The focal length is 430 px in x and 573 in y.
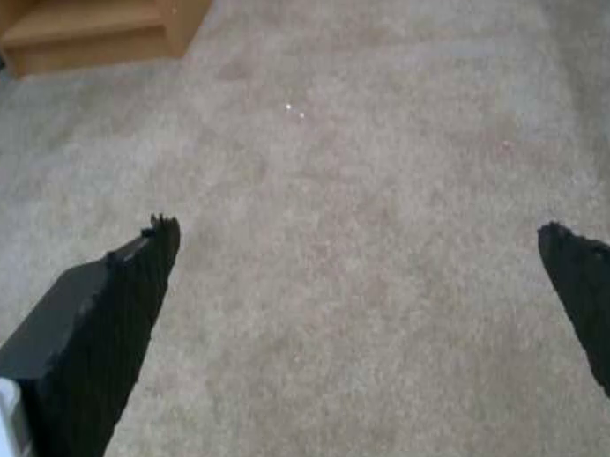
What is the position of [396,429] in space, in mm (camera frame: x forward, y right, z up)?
(375, 81, -134)

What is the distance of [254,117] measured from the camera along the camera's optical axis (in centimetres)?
68.8

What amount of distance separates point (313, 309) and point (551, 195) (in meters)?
0.291

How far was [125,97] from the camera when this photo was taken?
31.78 inches

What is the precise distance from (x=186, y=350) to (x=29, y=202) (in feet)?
1.272

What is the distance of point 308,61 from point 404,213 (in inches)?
13.15

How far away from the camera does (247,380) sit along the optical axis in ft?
1.423

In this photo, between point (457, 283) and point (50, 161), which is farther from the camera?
point (50, 161)

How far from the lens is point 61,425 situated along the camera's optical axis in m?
0.078

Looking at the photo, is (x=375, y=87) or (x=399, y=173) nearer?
(x=399, y=173)

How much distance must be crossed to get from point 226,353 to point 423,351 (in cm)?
20.3

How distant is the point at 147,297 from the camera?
11.1cm

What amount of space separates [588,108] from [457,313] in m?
0.311

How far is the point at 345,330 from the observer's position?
0.441m

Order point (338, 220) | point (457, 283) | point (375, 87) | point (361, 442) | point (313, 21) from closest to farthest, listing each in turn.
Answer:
point (361, 442), point (457, 283), point (338, 220), point (375, 87), point (313, 21)

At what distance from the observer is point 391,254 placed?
0.483 meters

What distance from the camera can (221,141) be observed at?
66.9 centimetres

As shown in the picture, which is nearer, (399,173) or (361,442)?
(361,442)

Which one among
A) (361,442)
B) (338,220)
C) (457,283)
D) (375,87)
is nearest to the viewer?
(361,442)

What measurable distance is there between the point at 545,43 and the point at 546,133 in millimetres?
174

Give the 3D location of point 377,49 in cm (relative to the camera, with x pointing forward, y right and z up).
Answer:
(72.8, 12.4, 22.9)

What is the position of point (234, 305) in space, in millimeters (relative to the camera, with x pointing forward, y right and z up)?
(489, -79, -65)

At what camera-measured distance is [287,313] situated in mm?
468
